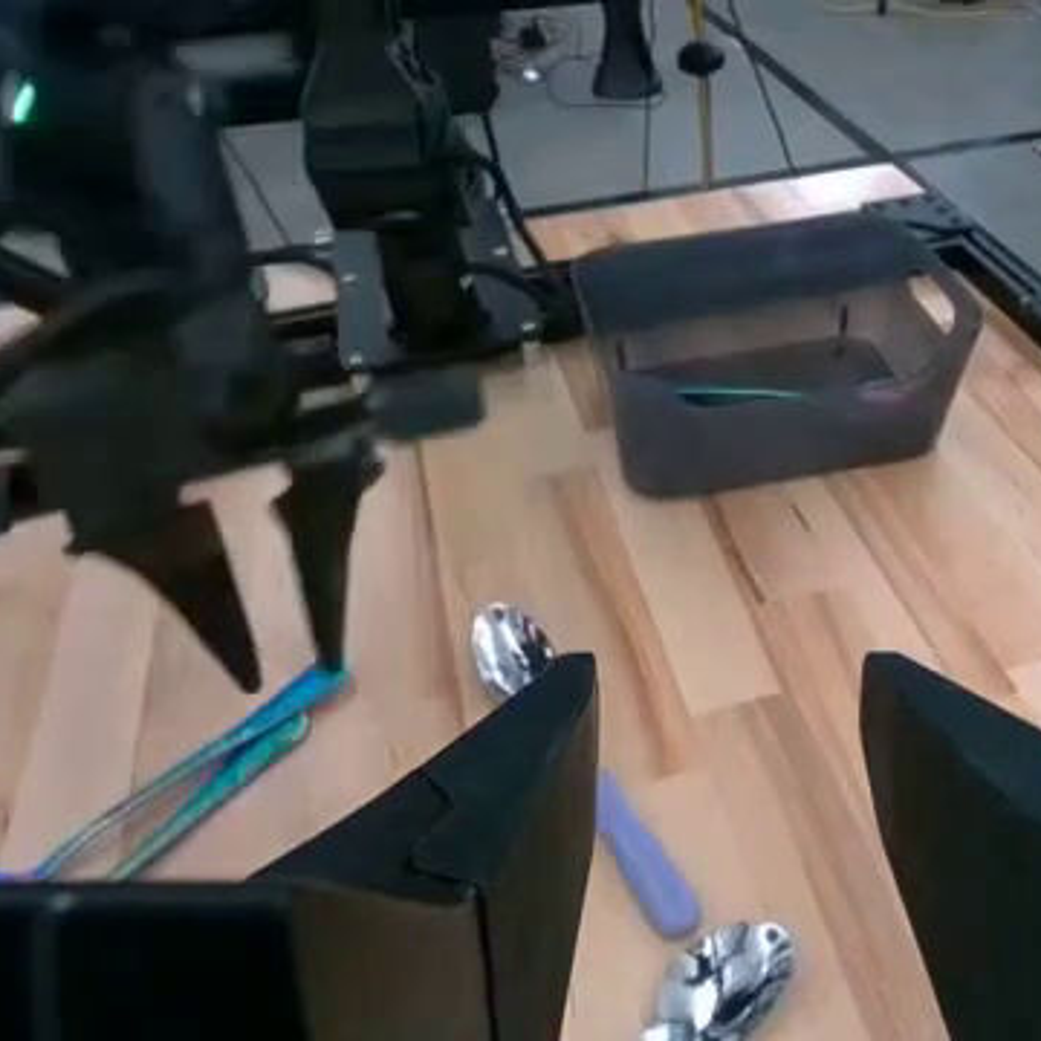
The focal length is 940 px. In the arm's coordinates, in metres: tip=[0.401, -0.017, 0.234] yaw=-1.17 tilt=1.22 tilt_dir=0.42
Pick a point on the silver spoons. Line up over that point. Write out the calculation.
Silver spoons: at (507, 643)
Where the gripper would land: below the image
Offset right in the image ≈ -0.086 m
Offset up in the image ≈ 0.205 m
Image right, in the arm's axes = (cos(yaw), sin(yaw)) = (cos(-1.17), sin(-1.17)) = (0.390, -0.921)
Image up, in the arm's axes = (-sin(yaw), cos(yaw)) = (0.921, 0.390)
Move = offset right · image right + offset up · image up = -0.086 · (0.390, -0.921) + 0.205 · (0.921, 0.390) = (0.155, 0.159) m
Goal = tip + move = (0.401, -0.017) + (0.155, 0.159) = (0.556, 0.142) m
Length of the move = √(0.155² + 0.159²) = 0.222 m
Lined up before the move (within 0.02 m)? 0.222 ≥ 0.02, so no
